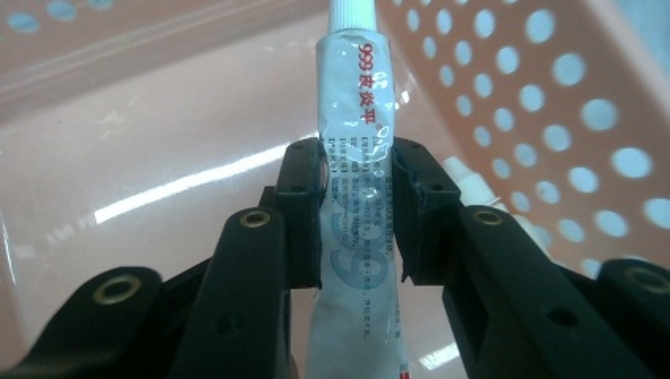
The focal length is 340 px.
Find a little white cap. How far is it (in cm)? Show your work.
Position in the image: (353, 19)
Edges: (331, 16), (375, 16)
Size in pixels = 375 − 331 = 44 px
Real size ≈ 1.2 cm
Depth = focal length × real size ÷ size in pixels = 340 × 1.2 ÷ 44 = 9.3 cm
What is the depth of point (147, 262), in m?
0.141
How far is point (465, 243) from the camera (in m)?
0.073
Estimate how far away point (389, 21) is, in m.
0.166
